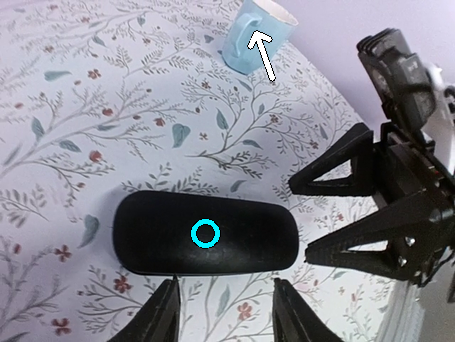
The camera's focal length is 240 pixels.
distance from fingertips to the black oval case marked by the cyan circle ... 76 mm
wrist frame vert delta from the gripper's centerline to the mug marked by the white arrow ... up by 123 mm
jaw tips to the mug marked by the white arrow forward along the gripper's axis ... 267 mm
